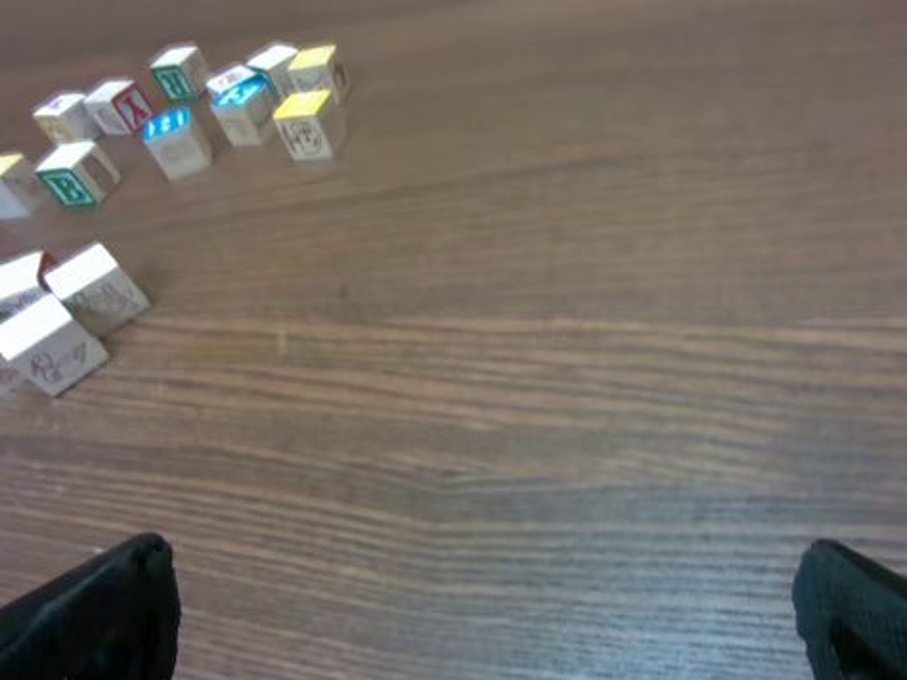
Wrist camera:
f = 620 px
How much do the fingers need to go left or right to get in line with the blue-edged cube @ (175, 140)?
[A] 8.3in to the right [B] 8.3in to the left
B
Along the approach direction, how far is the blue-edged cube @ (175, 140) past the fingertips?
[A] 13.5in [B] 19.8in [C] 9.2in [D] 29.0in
A
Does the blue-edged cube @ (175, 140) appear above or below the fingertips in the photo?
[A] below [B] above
B
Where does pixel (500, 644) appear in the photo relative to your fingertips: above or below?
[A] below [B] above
A
